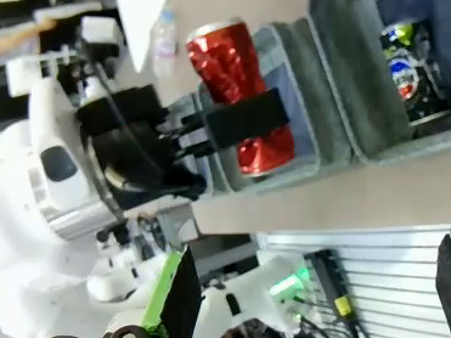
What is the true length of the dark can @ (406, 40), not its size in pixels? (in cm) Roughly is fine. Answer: about 11 centimeters
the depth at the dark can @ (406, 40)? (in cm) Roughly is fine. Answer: about 47 centimeters
